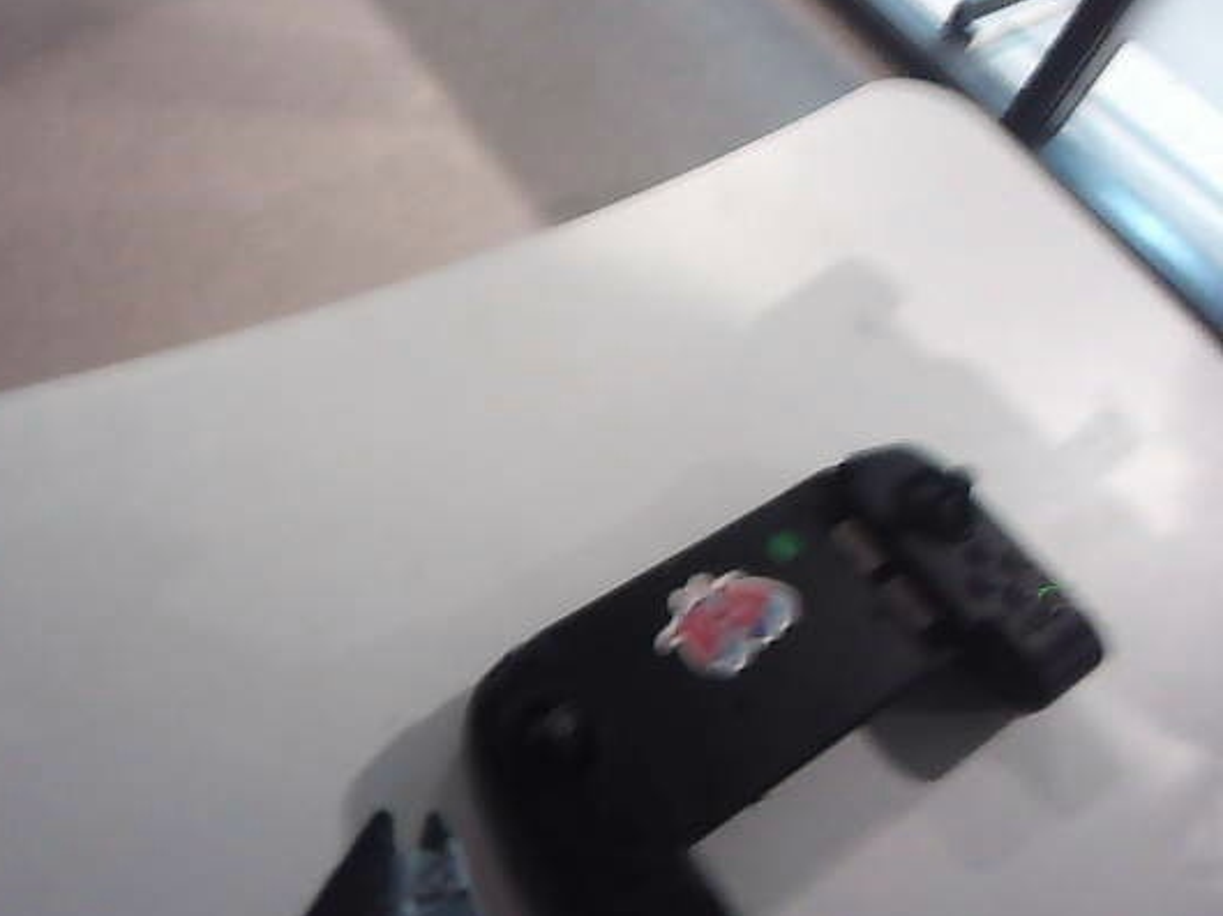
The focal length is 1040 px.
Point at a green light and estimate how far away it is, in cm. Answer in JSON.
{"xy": [785, 545], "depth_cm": 38.2}
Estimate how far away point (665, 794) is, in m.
0.325
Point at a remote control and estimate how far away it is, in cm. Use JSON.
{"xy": [656, 709], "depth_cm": 34.1}
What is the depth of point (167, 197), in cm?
138.4
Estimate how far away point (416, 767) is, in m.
0.350
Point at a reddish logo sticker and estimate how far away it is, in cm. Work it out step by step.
Pixel: (728, 617)
Edges: (671, 605), (777, 638)
Span in the image = sqrt((777 - 671)^2 + (638 - 605)^2) = 111 px
Actual span ≈ 3.8 cm
Distance = focal length * actual span / span in the image = 1040 * 3.8 / 111 = 35.6 cm
